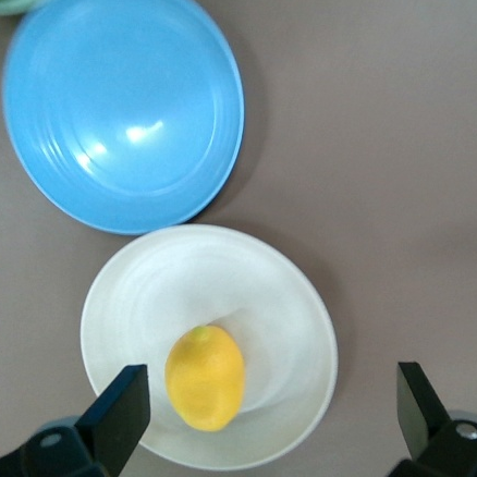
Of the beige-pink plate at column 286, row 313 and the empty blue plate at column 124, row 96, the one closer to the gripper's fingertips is the beige-pink plate.
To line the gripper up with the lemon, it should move 6.2 centimeters left and 8.5 centimeters down.
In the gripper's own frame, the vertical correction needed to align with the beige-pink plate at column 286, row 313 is 4.5 centimeters down.
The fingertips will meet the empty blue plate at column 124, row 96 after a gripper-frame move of 13.3 centimeters left, 13.8 centimeters up and 20.2 centimeters forward.
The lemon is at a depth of 32.8 centimeters.
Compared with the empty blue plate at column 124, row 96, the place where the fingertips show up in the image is lower.
